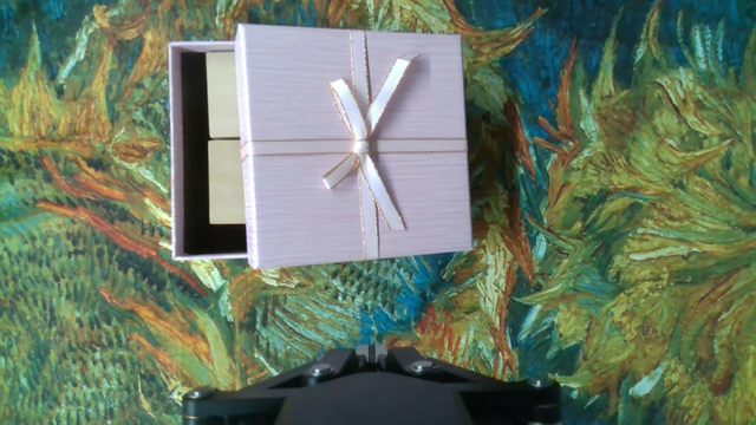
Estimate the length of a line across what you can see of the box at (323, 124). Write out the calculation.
Physical size ≈ 14.8 cm
Edges: (323, 28), (323, 262)
Apparent size = 262 − 28 = 234 px
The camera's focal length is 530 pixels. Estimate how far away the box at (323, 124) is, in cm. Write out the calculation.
Distance from the camera = focal length × physical size / apparent size = 530 × 14.8 / 234 = 33.5 cm
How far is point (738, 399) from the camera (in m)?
0.421
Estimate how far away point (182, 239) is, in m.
0.359
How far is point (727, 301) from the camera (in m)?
0.423
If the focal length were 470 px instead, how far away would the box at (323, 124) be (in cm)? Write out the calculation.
Distance from the camera = focal length × physical size / apparent size = 470 × 14.8 / 234 = 29.7 cm
